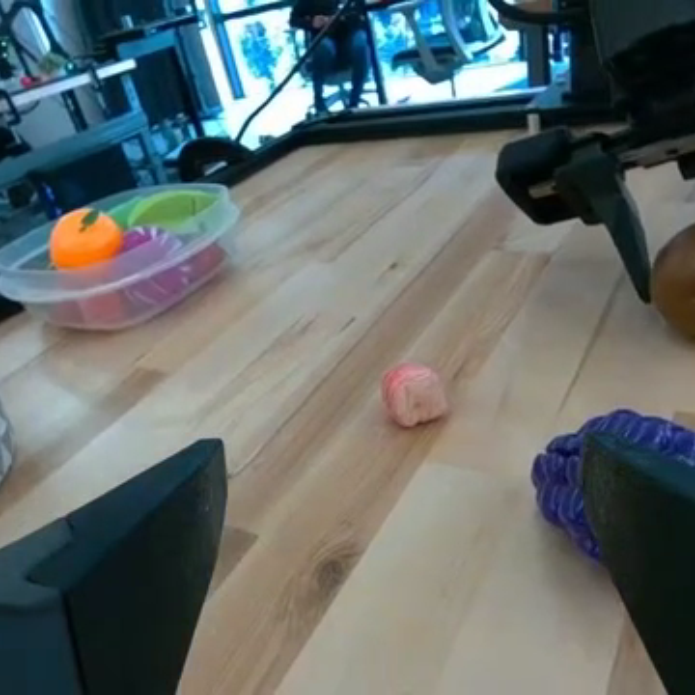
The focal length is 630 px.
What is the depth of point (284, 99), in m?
4.590
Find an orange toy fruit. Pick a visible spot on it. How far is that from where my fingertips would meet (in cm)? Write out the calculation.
Where the fingertips would meet: pixel (400, 463), depth ≈ 11.0 cm
Orange toy fruit: pixel (85, 242), depth ≈ 43.7 cm
Forward = object depth - fingertip depth = 43.7 - 11.0 = 32.7 cm
Right of the fingertips ≈ -19.0 cm
Down from the fingertips ≈ -9.8 cm
Distance = √(forward² + right² + down²) = √(32.7² + (-19.0)² + (-9.8)²) = 39.1 cm
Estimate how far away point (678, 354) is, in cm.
28.4
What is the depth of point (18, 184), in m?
3.248
